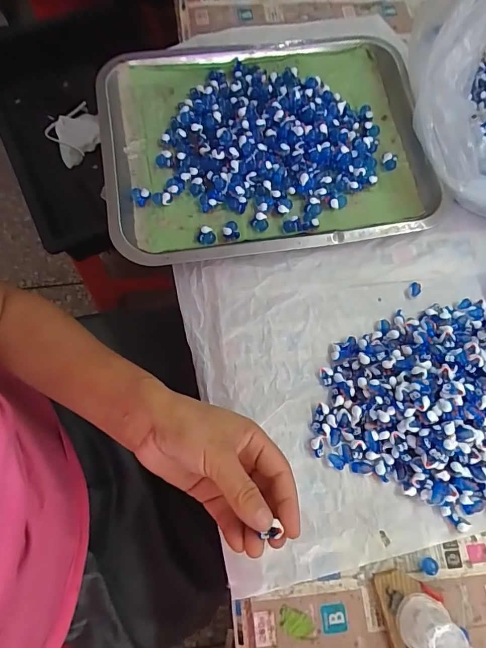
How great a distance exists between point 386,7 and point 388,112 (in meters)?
0.195

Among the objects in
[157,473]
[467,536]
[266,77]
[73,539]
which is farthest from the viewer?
[266,77]

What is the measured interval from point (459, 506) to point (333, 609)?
0.136 m

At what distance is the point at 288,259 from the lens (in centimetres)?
40.8

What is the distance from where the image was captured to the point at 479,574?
330 millimetres

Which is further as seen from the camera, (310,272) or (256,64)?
(256,64)

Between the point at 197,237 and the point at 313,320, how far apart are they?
14.4 cm

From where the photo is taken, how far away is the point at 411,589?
0.317 metres

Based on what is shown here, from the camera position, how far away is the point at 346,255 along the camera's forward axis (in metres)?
0.414

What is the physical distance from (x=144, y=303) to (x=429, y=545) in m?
0.821

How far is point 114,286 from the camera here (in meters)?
0.997

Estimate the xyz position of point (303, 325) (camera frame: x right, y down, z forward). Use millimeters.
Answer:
(59, 2, 391)

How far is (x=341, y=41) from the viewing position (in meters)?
0.484

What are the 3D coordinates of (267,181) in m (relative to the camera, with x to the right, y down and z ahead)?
(0.026, -0.150, 0.422)

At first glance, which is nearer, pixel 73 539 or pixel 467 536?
pixel 467 536

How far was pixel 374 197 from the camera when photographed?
1.412 ft

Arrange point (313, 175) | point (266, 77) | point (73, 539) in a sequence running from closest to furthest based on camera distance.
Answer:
point (73, 539), point (313, 175), point (266, 77)

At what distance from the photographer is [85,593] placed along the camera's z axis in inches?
15.52

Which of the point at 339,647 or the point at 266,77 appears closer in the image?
the point at 339,647

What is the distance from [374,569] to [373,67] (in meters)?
0.542

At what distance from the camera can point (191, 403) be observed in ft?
0.981

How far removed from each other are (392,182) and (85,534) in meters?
0.484

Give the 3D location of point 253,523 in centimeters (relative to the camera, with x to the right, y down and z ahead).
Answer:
(0.7, 13.4, 26.8)
